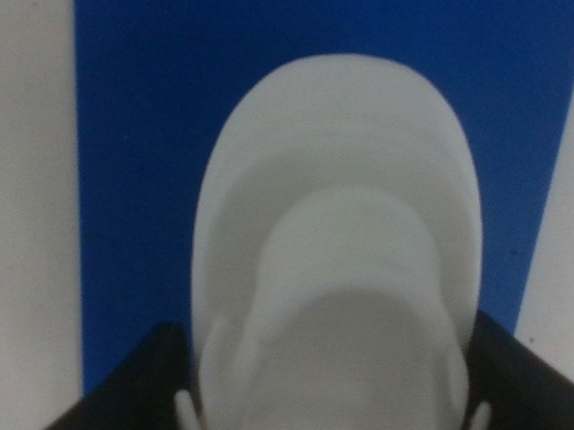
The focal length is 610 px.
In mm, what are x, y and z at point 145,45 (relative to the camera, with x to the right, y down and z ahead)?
(-27, -32, 117)

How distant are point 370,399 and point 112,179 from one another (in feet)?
0.217

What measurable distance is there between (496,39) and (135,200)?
0.257 ft

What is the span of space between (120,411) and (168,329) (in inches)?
1.17

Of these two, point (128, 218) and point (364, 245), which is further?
point (128, 218)

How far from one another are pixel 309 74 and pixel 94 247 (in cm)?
5.7

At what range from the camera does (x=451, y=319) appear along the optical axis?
0.124 metres

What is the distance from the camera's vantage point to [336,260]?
0.338 feet

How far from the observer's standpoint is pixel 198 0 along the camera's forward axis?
114 millimetres

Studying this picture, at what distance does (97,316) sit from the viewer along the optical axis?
0.134 metres

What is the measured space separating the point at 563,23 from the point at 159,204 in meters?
0.087

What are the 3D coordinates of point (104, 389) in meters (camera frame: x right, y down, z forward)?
(-0.027, 0.026, 0.092)

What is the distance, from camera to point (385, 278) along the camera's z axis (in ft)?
0.338

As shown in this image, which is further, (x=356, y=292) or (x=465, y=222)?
(x=465, y=222)

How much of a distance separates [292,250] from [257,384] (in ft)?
0.081

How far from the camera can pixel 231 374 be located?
112 mm

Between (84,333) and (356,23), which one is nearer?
(356,23)

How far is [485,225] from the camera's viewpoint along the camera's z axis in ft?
0.416

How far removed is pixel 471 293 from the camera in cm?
12.8

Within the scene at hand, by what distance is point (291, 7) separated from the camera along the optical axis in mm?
115

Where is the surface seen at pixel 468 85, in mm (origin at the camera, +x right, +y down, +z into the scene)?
(36, -25, 118)
